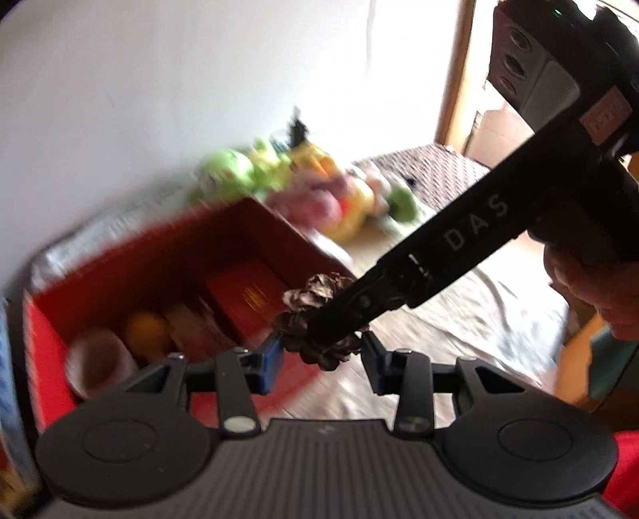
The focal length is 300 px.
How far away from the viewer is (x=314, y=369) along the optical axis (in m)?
0.29

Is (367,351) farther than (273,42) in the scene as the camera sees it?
No

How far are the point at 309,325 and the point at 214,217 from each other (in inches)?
9.79

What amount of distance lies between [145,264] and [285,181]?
0.29 metres

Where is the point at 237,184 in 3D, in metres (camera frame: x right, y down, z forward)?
(-0.169, -0.149, 0.514)

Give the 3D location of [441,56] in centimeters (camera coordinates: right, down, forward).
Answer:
(48.9, -92.0, 99.9)

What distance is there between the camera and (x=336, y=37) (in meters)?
0.66

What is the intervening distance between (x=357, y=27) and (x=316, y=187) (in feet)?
2.18

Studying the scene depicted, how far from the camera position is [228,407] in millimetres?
67

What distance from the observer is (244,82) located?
591mm

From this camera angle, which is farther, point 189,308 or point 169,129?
point 169,129

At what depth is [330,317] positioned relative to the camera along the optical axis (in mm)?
123

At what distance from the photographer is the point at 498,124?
1.40m

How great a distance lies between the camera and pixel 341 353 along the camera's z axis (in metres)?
0.13

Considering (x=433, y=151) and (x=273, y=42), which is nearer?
(x=273, y=42)

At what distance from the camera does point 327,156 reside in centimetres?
46.0

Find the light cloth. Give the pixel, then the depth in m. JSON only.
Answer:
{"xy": [459, 319], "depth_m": 0.394}

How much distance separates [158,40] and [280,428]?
669mm
